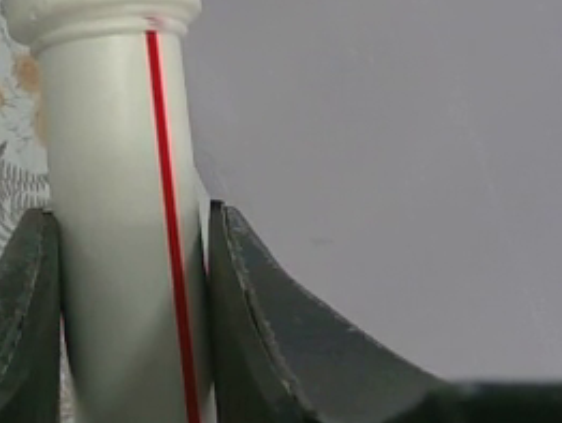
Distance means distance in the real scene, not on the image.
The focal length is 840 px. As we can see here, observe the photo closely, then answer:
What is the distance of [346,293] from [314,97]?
6.89 inches

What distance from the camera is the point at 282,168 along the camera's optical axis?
686 millimetres

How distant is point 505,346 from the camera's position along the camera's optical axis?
2.191 feet

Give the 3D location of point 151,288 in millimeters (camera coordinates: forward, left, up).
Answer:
(131, 20, -12)

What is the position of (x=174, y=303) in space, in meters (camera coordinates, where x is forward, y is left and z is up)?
(0.132, 0.017, -0.014)

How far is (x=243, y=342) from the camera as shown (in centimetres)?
9.3

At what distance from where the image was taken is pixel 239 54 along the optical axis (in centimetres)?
64.9

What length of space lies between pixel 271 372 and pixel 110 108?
0.203 feet

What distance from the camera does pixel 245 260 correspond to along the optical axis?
4.56 inches

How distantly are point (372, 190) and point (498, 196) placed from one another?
94 millimetres

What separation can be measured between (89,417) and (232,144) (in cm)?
57.1

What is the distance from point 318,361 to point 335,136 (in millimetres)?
566

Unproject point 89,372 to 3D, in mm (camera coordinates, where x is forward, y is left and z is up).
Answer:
(131, 30, -25)

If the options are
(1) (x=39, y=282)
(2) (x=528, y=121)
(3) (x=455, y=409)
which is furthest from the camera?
(2) (x=528, y=121)

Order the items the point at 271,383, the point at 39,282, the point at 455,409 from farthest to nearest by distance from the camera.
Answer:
the point at 39,282, the point at 271,383, the point at 455,409

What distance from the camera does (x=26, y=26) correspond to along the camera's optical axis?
0.13m

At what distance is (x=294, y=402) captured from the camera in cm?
7.0

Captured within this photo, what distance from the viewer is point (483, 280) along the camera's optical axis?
0.65 m

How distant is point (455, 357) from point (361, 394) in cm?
64.1

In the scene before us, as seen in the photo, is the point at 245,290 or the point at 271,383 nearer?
the point at 271,383

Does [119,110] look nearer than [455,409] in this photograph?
No

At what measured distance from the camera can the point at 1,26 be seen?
0.56 m

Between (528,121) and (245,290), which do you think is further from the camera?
(528,121)
